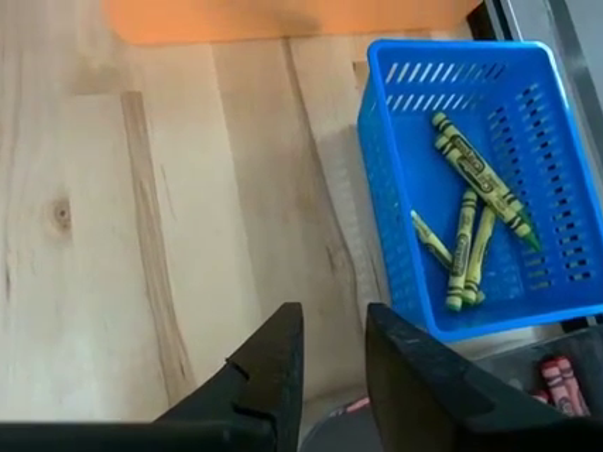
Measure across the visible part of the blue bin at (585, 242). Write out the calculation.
Real size ≈ 15.0 cm
Opposite edges: (455, 41), (513, 328)
Size in the image = sqrt((513 - 455)^2 + (328 - 41)^2) = 293 px
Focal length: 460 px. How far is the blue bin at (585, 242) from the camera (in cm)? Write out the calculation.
Depth = focal length * real size / size in the image = 460 * 15.0 / 293 = 23.5 cm
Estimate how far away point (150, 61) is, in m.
0.26
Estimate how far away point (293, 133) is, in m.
0.27
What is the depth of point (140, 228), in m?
0.24
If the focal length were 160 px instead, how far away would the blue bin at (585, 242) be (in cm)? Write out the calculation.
Depth = focal length * real size / size in the image = 160 * 15.0 / 293 = 8.2 cm
